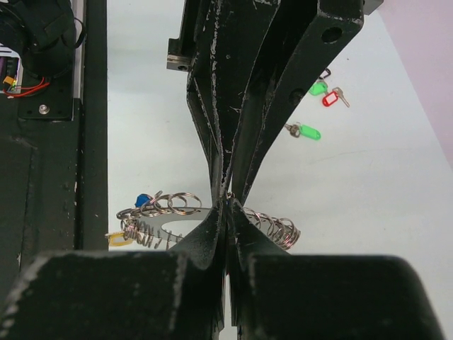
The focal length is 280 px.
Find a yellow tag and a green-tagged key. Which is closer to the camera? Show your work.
Yellow tag: at (114, 242), depth ≈ 38.3 cm
Green-tagged key: at (307, 131), depth ≈ 53.6 cm
Comparison: 38.3 < 53.6
Closer: yellow tag
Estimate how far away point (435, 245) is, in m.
0.520
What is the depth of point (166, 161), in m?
0.446
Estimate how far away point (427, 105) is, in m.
0.648
